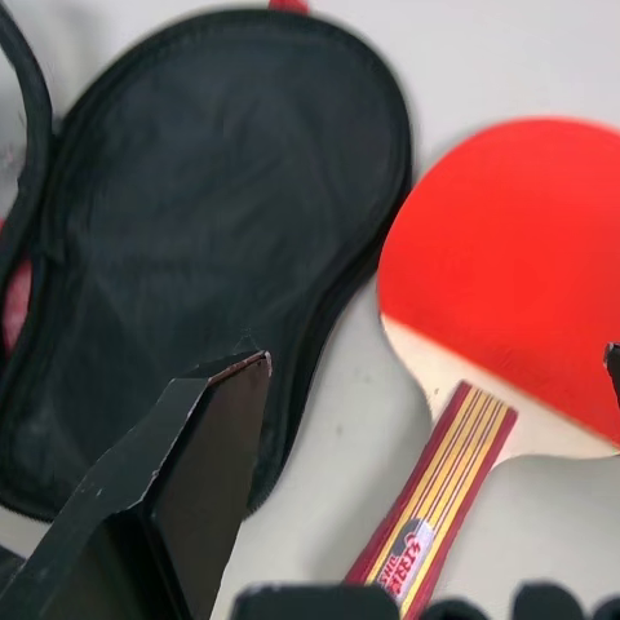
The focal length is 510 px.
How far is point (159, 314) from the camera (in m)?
0.235
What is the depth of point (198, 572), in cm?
6.7
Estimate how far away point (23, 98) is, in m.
0.256
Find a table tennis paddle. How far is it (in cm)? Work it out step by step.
Location: (553, 242)
Edge pixels: (383, 248), (597, 456)
Apparent span = √((597 − 383)² + (456 − 248)²) = 298 px
True span ≈ 12.9 cm
Depth = focal length × true span ÷ apparent span = 510 × 12.9 ÷ 298 = 22.1 cm
